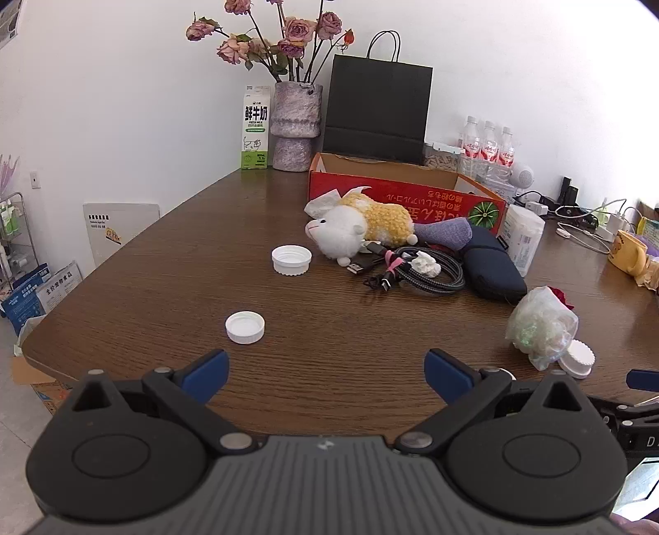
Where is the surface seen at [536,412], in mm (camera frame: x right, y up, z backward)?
(53, -35, -60)

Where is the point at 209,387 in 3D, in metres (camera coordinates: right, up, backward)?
(-0.046, -0.044, -0.109)

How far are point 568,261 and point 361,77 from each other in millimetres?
621

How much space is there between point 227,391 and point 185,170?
91.1 cm

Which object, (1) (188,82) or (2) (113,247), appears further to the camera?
(2) (113,247)

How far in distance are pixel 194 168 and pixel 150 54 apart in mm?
454

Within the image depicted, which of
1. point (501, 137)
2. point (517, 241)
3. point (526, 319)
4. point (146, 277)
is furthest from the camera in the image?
point (501, 137)

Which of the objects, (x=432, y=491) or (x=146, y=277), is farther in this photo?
(x=146, y=277)

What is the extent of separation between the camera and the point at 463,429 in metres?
0.06

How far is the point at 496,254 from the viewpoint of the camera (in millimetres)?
327

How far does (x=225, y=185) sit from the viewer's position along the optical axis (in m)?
0.61

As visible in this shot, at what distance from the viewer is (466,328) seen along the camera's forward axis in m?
0.26

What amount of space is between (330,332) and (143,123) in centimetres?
100.4

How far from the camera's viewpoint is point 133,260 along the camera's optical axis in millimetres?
311

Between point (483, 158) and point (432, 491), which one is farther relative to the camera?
point (483, 158)

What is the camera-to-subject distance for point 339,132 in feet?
2.34

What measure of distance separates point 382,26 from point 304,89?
1.054ft

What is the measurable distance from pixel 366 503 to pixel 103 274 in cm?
35.2

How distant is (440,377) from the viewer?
116 millimetres

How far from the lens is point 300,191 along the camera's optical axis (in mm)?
603

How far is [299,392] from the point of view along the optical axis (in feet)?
0.61

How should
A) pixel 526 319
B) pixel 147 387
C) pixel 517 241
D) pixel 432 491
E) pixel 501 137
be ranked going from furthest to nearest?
1. pixel 501 137
2. pixel 517 241
3. pixel 526 319
4. pixel 147 387
5. pixel 432 491

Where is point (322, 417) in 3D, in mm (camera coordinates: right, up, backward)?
(-3, -86, -172)
